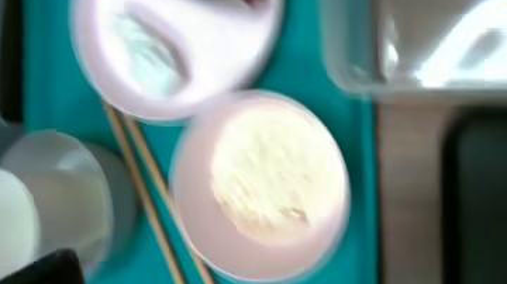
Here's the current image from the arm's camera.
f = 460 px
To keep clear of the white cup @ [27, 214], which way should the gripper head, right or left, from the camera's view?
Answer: Right.
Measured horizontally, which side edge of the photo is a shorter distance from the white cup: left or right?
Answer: Left.
